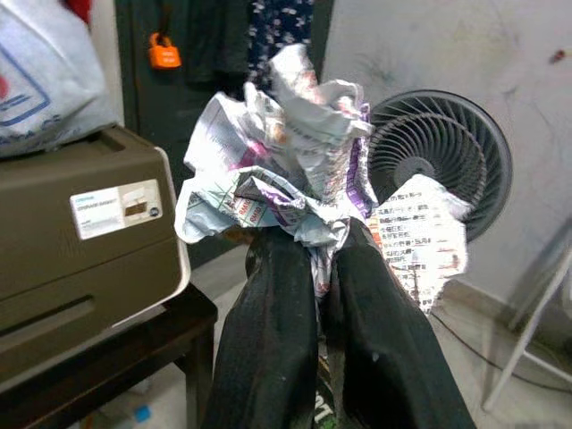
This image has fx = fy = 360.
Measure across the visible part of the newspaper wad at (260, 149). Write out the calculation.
True size ≈ 5.1 cm
Opposite edges: (196, 123), (375, 198)
Apparent size = √((375 - 196)² + (198 - 123)²) = 194 px
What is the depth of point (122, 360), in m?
0.50
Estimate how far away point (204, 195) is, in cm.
7.9
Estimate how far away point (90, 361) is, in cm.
48.8
